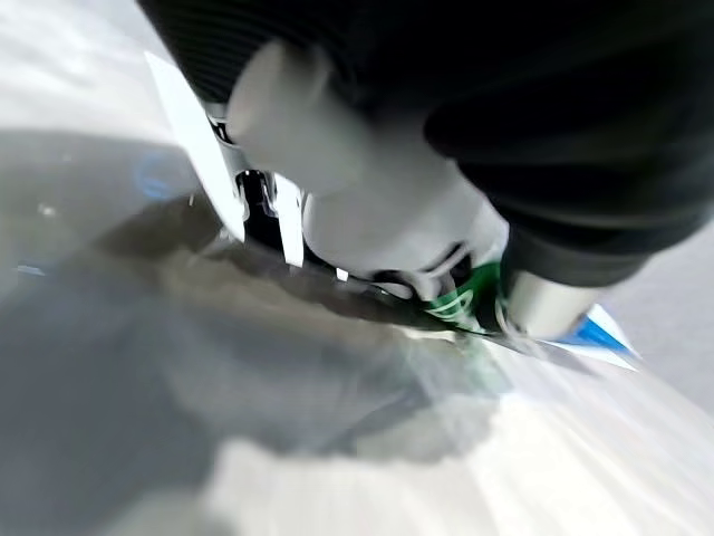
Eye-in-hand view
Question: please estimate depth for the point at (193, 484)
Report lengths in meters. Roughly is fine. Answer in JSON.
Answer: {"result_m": 0.07}

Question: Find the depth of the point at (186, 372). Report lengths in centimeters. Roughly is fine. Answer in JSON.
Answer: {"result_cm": 9}

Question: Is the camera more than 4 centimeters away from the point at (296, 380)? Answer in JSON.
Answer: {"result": true}

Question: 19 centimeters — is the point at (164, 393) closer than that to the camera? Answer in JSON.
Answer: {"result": true}

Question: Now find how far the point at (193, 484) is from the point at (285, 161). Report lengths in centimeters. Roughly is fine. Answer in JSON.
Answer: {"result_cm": 7}

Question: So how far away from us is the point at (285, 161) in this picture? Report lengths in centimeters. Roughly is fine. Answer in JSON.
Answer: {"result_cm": 7}

